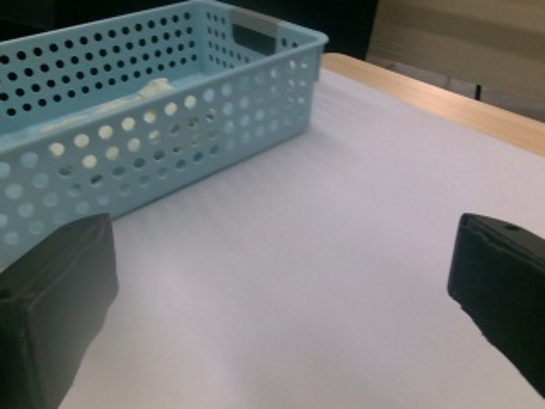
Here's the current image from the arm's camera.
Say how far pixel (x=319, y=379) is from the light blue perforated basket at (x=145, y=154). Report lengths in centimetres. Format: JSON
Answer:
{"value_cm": 17.3}
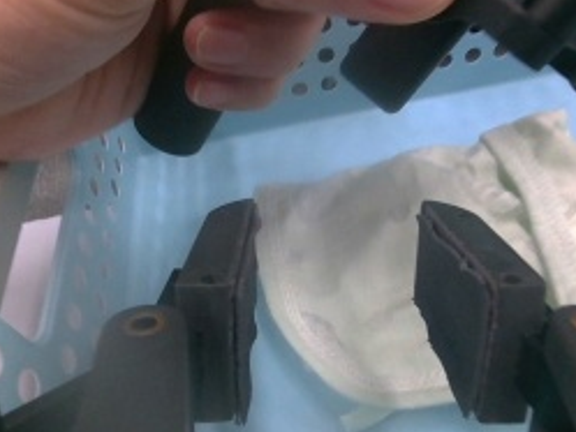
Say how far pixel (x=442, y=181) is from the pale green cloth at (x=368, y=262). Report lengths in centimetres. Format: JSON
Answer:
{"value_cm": 4.4}
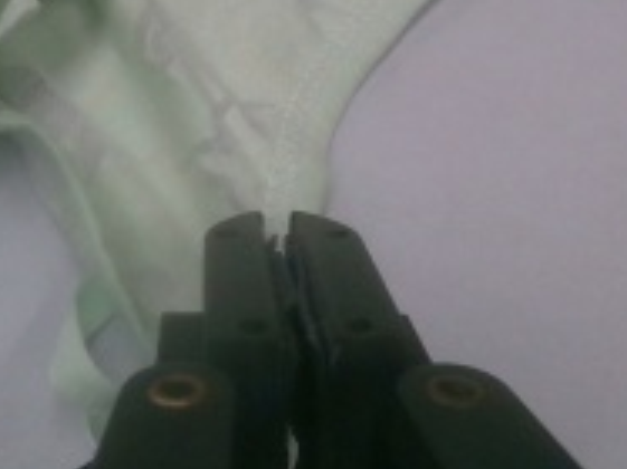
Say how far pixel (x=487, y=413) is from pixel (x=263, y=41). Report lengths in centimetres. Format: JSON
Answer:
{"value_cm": 7.7}
